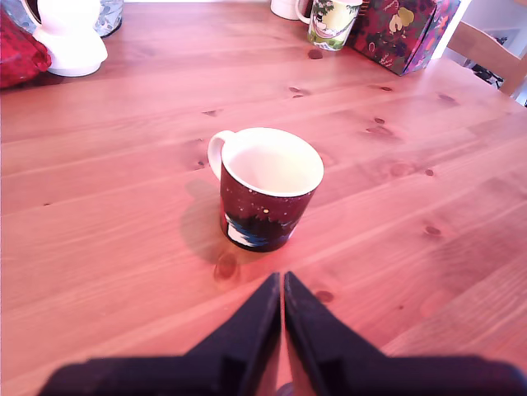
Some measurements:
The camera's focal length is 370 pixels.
what depth is the cup at [269, 172] at
[a] 24 inches
[b] 13 inches
[c] 7 inches
[b] 13 inches
Hey, how wide's the cup at [269, 172]?
[a] 3 inches
[b] 2 inches
[a] 3 inches
